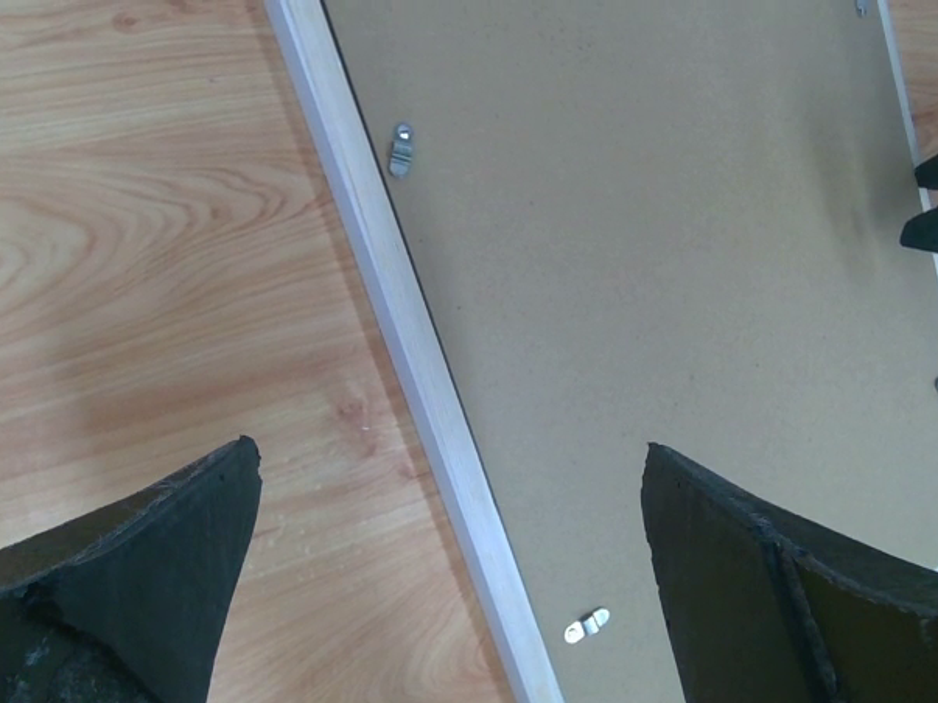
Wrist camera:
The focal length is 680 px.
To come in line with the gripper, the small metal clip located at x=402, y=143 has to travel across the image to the right.
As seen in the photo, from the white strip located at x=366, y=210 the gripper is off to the right.
